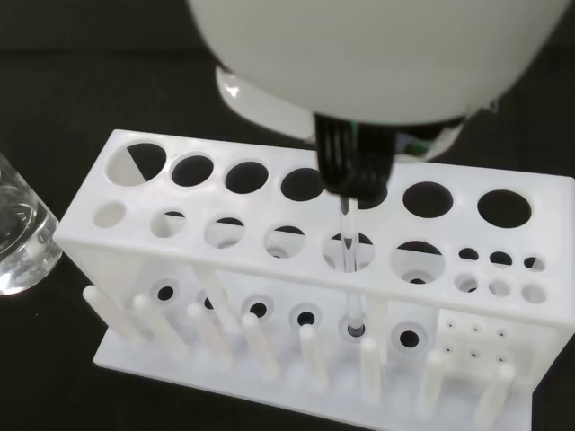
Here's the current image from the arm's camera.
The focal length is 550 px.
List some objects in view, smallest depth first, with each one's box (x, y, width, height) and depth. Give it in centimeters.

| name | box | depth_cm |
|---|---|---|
| white test tube rack | [55, 130, 520, 301] | 24.3 |
| clear glass beaker | [0, 154, 62, 141] | 33.9 |

